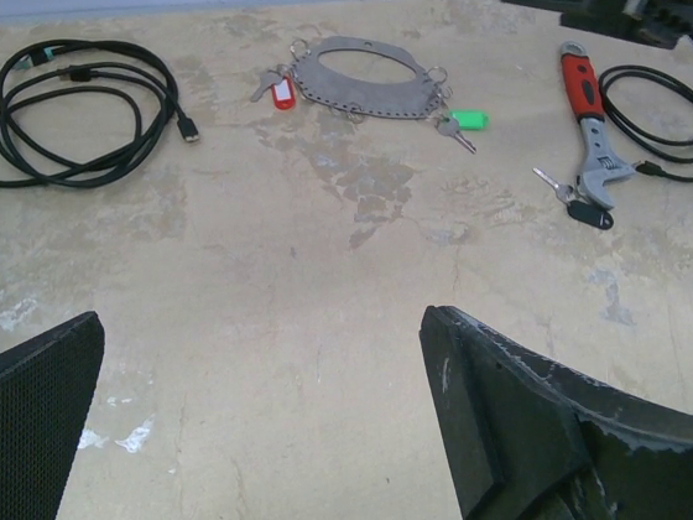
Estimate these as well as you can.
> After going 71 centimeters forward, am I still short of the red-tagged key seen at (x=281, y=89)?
no
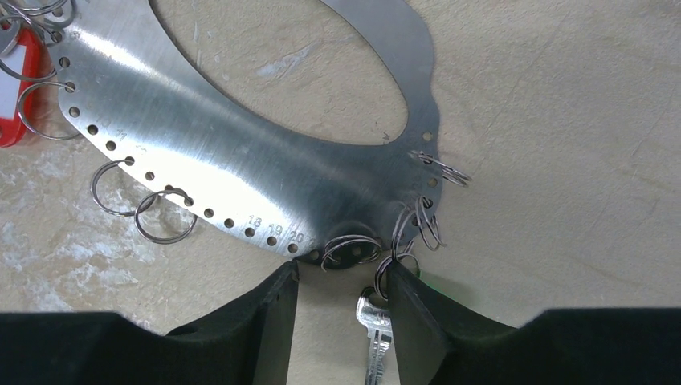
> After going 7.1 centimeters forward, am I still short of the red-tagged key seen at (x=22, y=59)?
no
